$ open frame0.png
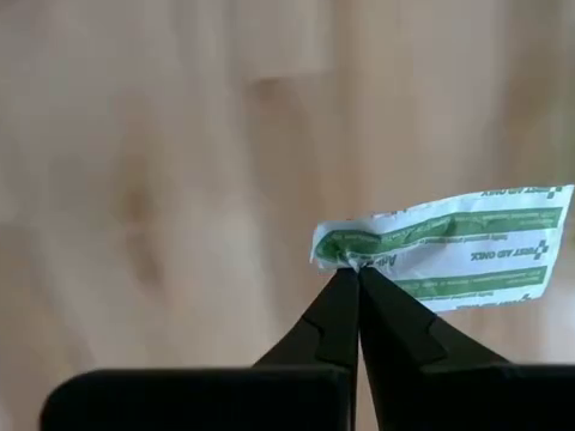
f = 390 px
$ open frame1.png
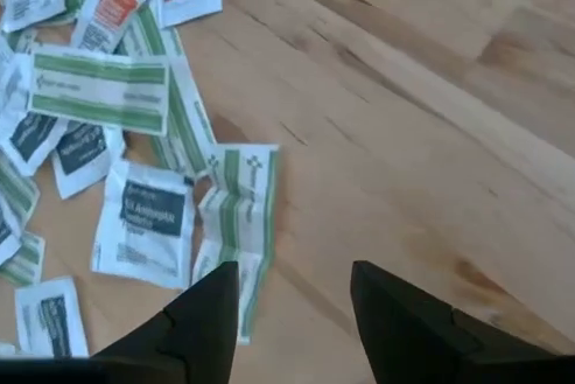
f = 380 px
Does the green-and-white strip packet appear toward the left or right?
Left
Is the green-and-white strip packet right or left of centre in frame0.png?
Right
